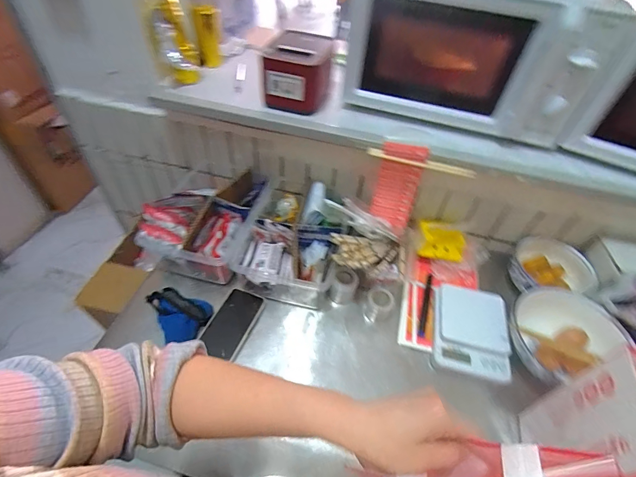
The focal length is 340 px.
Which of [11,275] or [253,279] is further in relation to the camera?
[11,275]

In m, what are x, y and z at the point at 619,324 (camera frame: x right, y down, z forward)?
(0.533, 0.152, 0.605)

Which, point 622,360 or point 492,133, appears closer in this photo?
point 622,360

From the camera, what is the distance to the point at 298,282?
63.9cm

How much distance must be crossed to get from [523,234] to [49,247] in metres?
1.887

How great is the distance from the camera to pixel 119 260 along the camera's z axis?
0.921 metres

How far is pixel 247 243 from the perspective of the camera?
70.9cm

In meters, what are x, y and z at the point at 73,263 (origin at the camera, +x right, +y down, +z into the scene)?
(-1.114, 0.114, 1.560)

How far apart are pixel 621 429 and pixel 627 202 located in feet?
1.512

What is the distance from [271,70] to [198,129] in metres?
0.231

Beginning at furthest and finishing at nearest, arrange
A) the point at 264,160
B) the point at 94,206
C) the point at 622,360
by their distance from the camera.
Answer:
the point at 94,206, the point at 264,160, the point at 622,360

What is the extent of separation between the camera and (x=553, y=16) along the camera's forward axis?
0.504 m

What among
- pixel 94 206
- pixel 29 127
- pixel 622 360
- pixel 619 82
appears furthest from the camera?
pixel 94 206

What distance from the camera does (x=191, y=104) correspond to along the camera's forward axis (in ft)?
2.268

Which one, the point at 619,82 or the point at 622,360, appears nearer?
the point at 622,360

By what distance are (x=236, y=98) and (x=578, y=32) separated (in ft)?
1.968

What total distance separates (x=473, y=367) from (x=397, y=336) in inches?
5.46

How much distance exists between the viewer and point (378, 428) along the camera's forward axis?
277 millimetres

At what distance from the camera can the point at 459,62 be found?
70.5 cm

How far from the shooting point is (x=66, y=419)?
0.801 ft

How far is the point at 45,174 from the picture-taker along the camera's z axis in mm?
1570

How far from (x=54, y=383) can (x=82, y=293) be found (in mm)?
704

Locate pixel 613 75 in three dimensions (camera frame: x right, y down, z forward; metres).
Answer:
(0.479, -0.263, 0.555)
